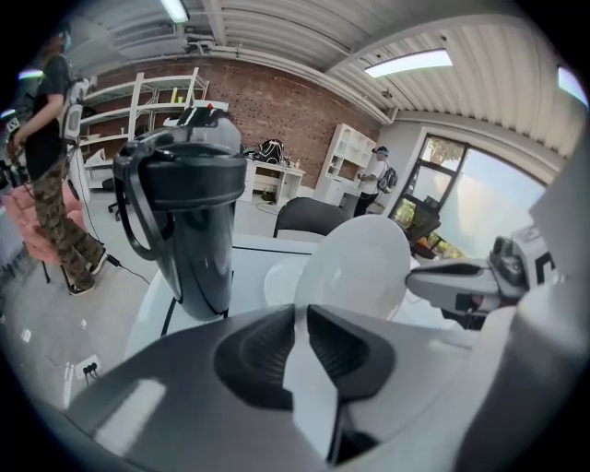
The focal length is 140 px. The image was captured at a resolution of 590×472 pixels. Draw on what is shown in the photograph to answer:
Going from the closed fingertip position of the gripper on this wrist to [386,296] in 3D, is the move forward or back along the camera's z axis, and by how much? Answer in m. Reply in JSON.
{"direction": "forward", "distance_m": 0.034}

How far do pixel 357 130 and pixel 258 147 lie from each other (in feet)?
7.27

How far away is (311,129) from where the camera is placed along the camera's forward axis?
7.802 ft

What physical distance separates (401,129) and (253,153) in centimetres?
315.8

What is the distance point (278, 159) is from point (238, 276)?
2.33m

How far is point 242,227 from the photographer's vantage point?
170.9 cm

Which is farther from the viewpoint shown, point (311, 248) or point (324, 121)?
point (324, 121)

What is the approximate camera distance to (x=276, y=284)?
21.8 cm

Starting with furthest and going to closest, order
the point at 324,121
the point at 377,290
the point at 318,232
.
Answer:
the point at 324,121 → the point at 318,232 → the point at 377,290

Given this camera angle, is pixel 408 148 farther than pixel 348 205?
No

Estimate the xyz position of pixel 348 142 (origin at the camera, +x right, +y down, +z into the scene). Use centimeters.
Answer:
(100.9, -190.6, 244.3)

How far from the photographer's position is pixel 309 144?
2.55m

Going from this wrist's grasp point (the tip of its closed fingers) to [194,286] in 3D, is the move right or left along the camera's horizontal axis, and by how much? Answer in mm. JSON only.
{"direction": "left", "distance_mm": 98}

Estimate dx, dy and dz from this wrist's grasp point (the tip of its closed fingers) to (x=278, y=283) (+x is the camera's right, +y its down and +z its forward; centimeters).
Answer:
(-4.1, 2.7, 11.3)

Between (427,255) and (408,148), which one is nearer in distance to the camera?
(427,255)

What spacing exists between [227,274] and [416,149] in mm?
3580

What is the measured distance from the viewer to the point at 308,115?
220.4 centimetres

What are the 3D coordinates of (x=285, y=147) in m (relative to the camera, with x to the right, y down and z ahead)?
(-0.262, -1.749, 2.466)

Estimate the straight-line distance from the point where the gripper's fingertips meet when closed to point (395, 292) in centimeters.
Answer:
12.0

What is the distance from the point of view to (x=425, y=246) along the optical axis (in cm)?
173.8

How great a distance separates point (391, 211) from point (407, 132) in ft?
5.93

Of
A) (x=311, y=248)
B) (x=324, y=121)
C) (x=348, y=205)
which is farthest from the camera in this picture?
(x=348, y=205)

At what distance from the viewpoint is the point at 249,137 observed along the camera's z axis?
7.140 ft

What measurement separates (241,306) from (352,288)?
15.3cm

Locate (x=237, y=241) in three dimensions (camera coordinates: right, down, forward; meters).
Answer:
(-0.134, 0.012, 0.289)

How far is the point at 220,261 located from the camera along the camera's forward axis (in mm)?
108

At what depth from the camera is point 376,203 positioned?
2.51m
